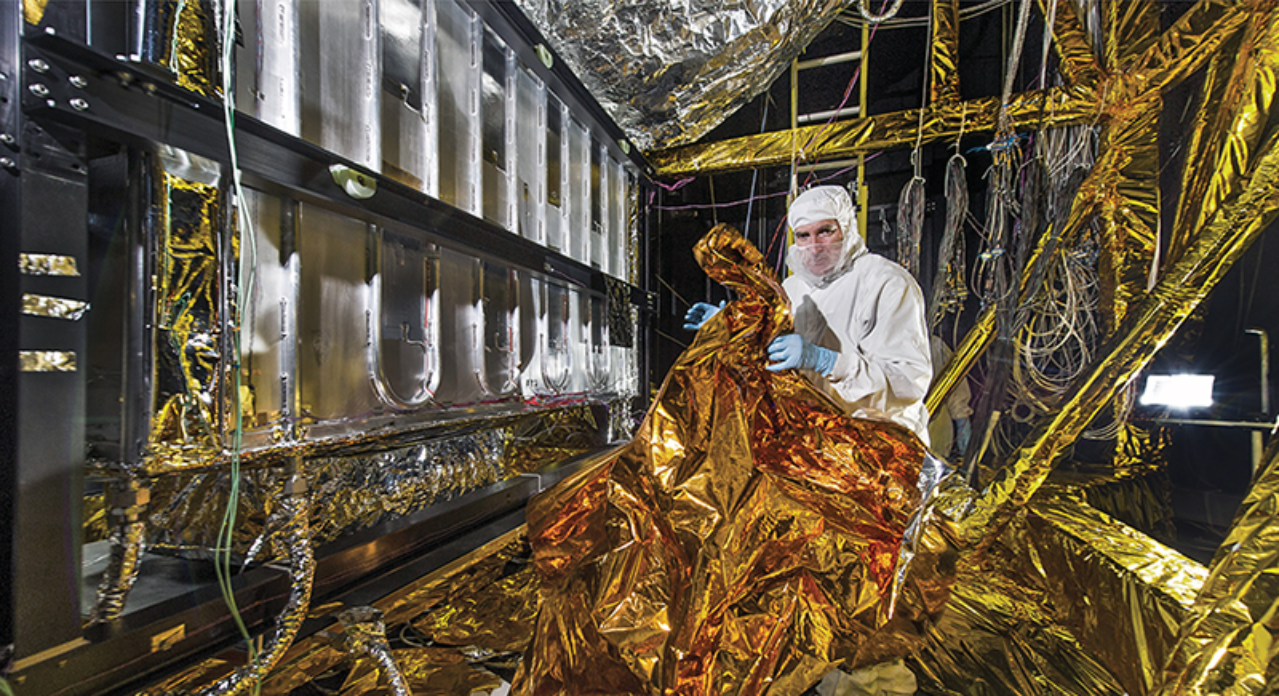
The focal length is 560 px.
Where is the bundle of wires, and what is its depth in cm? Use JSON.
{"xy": [952, 248], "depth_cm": 222.3}
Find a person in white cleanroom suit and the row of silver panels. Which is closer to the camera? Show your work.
Person in white cleanroom suit: at (851, 317), depth ≈ 170.9 cm
Row of silver panels: at (413, 327), depth ≈ 138.0 cm
Depths: 138.0 < 170.9
Answer: row of silver panels
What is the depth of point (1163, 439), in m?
2.143
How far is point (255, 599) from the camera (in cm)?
97.3
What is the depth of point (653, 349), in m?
2.755
